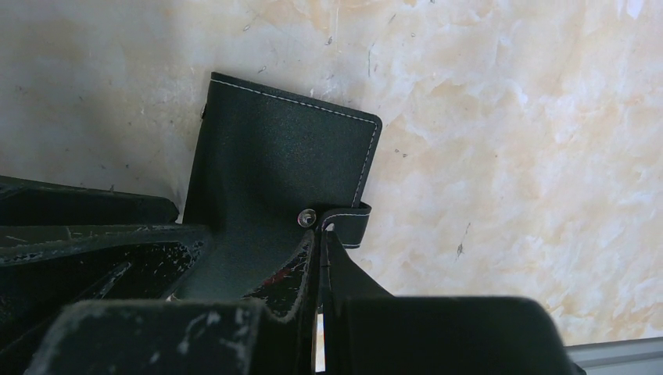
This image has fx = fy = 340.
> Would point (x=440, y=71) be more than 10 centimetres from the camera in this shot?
Yes
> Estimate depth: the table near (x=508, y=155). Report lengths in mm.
201 millimetres
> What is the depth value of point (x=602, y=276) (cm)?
26.2 centimetres
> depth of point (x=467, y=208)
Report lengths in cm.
20.4 centimetres
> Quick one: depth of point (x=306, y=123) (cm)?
14.7 centimetres
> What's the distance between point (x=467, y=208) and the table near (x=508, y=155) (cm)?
4.0 centimetres
